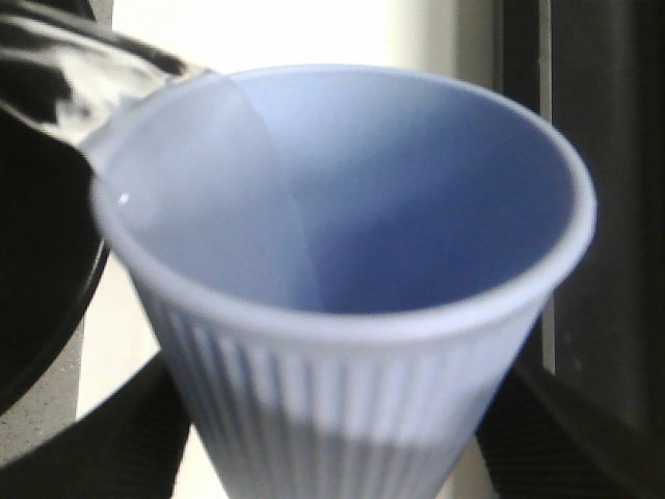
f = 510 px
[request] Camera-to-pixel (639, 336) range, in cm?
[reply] roughly 29 centimeters
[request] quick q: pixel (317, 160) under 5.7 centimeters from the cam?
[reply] nope
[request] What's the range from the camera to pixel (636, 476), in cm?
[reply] roughly 6 centimeters
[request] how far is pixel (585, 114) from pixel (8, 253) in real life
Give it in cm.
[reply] roughly 30 centimeters
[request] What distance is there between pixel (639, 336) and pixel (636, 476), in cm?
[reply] roughly 26 centimeters
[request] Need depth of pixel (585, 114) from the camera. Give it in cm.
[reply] roughly 30 centimeters
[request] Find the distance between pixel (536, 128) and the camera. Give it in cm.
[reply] roughly 10 centimeters
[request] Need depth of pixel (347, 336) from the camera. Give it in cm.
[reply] roughly 6 centimeters
